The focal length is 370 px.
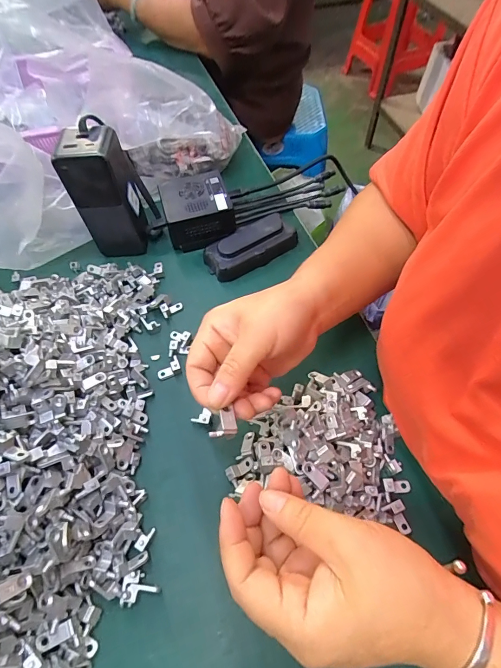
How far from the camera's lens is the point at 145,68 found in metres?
0.375

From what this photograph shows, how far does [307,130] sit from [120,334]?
0.833 m

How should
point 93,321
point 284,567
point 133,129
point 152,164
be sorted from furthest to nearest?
point 152,164
point 133,129
point 93,321
point 284,567

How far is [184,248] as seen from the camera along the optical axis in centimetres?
43.4

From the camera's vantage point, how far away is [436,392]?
0.780ft

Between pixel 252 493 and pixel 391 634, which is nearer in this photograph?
pixel 391 634

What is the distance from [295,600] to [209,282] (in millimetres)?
316

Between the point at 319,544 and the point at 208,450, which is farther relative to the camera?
the point at 208,450

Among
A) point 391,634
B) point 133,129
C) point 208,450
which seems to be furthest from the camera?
point 133,129

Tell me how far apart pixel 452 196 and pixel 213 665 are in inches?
13.36

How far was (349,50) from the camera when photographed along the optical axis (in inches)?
64.33

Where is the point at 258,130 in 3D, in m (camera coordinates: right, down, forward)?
(0.019, -0.479, 0.862)

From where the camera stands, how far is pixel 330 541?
0.587ft

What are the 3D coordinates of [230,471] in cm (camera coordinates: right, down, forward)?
(-1.6, 11.2, 29.8)

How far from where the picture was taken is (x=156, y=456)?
0.314m

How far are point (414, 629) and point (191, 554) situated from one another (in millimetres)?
169

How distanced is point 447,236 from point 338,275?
87 mm

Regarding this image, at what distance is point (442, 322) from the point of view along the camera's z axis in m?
0.224

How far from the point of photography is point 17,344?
294mm

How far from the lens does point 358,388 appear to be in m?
0.330

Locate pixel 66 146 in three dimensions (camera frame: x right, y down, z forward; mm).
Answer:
(-170, -173, 336)

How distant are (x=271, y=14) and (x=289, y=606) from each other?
0.797 metres
